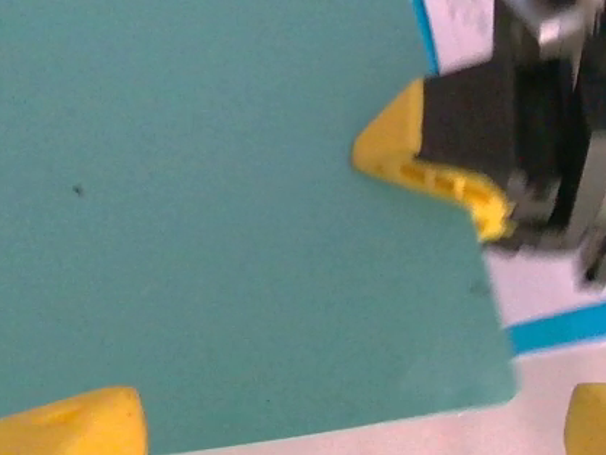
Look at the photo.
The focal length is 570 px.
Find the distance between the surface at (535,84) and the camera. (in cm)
about 20.1 centimetres
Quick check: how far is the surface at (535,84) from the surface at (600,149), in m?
about 0.051 metres
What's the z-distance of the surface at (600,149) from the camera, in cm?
about 16.0 centimetres
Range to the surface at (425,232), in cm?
about 22.3 centimetres
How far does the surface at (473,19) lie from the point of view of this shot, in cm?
about 43.1 centimetres
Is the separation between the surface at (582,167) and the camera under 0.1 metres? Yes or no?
no
